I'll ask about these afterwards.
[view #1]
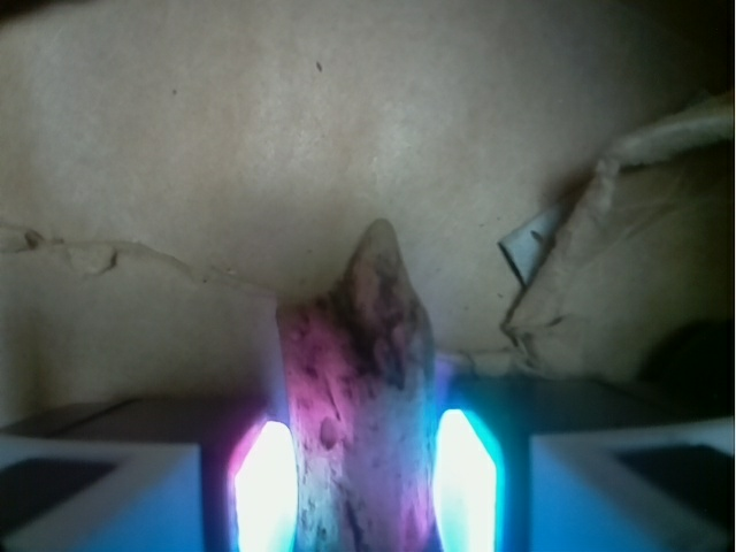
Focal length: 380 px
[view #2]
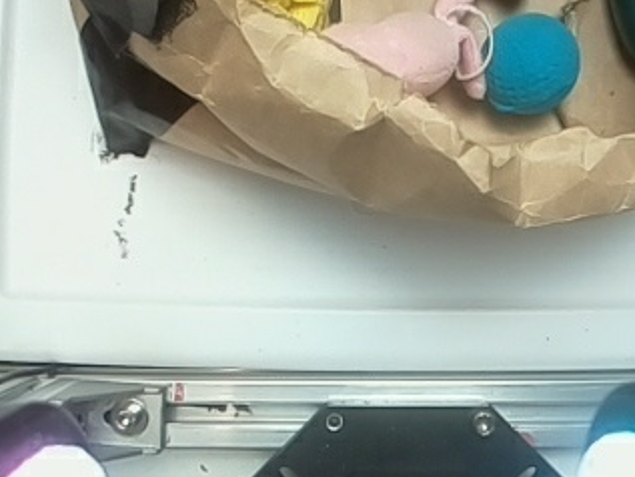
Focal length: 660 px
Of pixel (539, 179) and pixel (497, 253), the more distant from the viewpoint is pixel (497, 253).
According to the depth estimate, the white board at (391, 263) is 28.0 centimeters from the camera.
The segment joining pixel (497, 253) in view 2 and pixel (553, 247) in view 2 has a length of 2.4 centimeters.
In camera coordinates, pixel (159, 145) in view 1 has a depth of 5.0 centimeters.
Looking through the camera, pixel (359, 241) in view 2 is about 28.1 centimeters away.
